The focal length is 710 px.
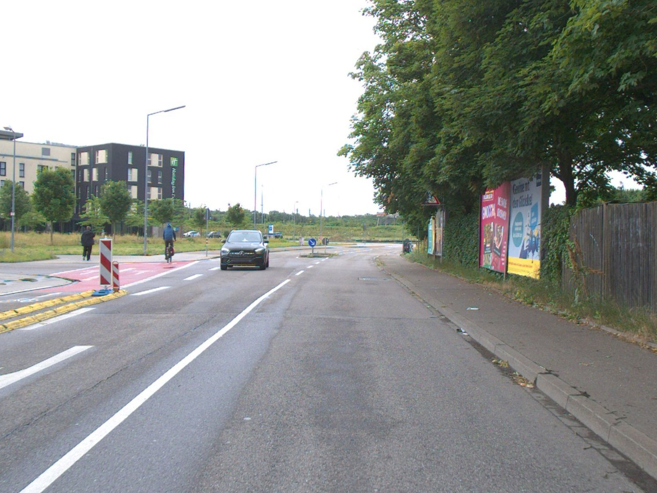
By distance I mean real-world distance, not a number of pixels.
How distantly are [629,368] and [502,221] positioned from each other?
14136 mm

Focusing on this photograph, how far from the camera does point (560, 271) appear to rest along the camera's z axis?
51.3 ft

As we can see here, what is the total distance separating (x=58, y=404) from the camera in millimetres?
6282

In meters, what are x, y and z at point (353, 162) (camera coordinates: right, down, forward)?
(1.03, -3.27, 29.26)

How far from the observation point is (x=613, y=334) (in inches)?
401

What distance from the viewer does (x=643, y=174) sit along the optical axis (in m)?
17.4

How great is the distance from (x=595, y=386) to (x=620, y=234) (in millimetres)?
6341

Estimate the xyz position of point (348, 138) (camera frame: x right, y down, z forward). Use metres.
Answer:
(0.83, -4.29, 29.64)

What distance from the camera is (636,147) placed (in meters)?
17.0

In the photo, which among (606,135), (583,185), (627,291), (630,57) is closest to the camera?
(630,57)

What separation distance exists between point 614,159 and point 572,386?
43.0 feet

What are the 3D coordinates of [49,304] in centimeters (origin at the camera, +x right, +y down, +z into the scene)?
(-551, 109, 1418)

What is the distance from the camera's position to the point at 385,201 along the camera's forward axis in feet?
102

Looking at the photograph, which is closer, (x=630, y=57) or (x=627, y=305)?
(x=630, y=57)

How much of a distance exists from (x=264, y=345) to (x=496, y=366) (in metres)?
3.06

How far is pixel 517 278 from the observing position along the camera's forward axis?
59.8 ft

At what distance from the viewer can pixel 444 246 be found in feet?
103

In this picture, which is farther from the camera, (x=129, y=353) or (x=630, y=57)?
(x=129, y=353)

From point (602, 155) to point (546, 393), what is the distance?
13.5 m

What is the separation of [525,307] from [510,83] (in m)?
4.32

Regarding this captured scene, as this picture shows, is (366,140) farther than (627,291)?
Yes

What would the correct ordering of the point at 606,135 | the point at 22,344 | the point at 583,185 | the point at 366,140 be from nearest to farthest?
the point at 22,344 → the point at 606,135 → the point at 583,185 → the point at 366,140

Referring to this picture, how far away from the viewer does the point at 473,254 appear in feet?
82.4
